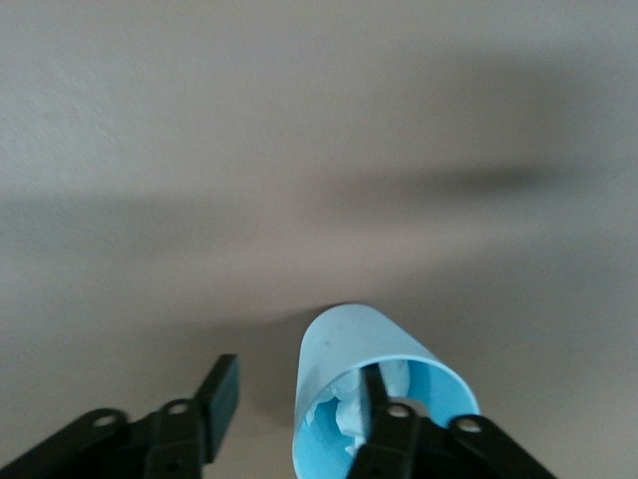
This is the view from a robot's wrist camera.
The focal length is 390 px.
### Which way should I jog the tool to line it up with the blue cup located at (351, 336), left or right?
Right.

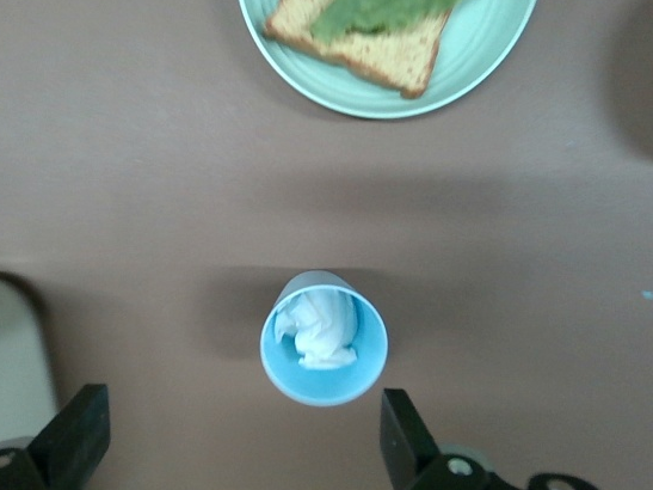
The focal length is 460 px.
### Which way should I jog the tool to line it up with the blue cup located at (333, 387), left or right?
Right.

